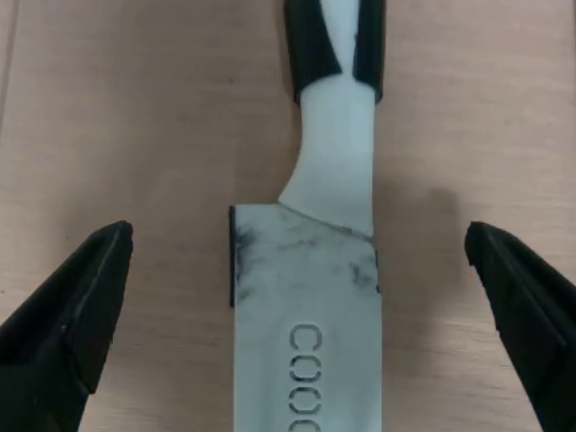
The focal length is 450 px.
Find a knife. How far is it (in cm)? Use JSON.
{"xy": [306, 290], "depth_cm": 13.5}
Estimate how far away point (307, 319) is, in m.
0.134
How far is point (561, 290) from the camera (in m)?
0.091
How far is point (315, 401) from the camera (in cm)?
13.2
